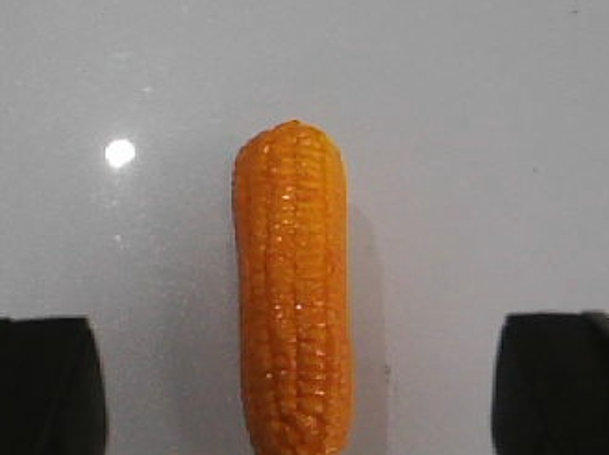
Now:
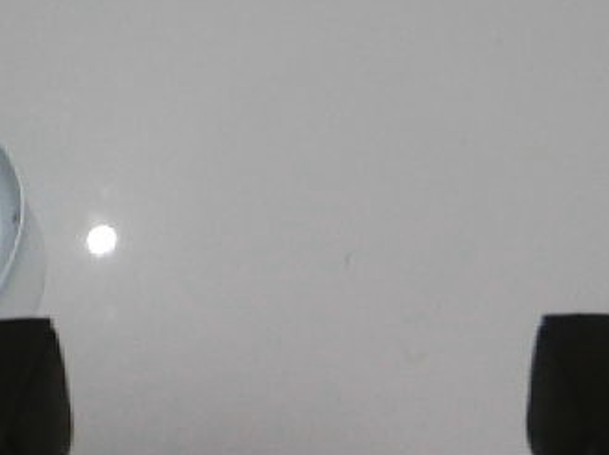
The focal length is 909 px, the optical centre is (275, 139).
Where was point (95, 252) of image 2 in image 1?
hidden
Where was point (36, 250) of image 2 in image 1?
out of view
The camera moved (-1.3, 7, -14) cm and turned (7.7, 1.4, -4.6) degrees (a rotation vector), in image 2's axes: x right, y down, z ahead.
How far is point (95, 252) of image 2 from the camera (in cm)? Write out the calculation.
Same point in image 1: hidden, so can't triangulate
Depth by eye ≈ 47.9 cm
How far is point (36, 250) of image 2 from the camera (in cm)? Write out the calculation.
Same point in image 1: out of view, so can't triangulate
Depth by eye ≈ 48.1 cm
